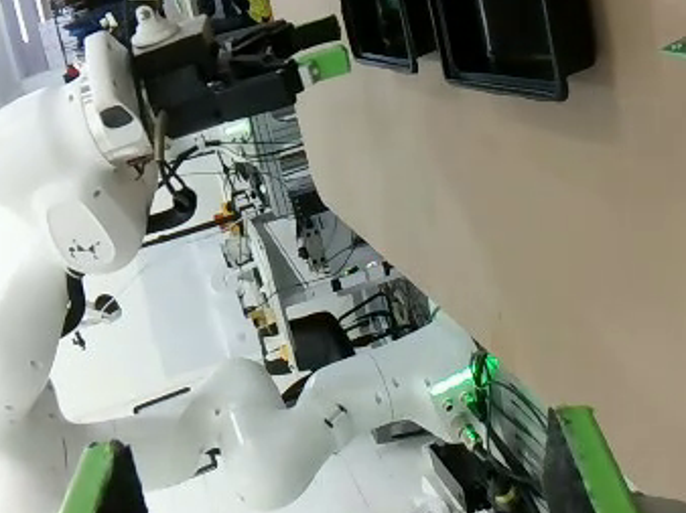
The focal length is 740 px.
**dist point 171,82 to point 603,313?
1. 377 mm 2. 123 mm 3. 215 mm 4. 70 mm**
1

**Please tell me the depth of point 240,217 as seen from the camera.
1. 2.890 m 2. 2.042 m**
1

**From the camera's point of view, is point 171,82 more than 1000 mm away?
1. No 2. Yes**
1

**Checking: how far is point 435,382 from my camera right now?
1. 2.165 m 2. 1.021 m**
2

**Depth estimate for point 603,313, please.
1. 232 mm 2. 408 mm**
2

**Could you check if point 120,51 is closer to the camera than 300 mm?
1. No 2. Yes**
1

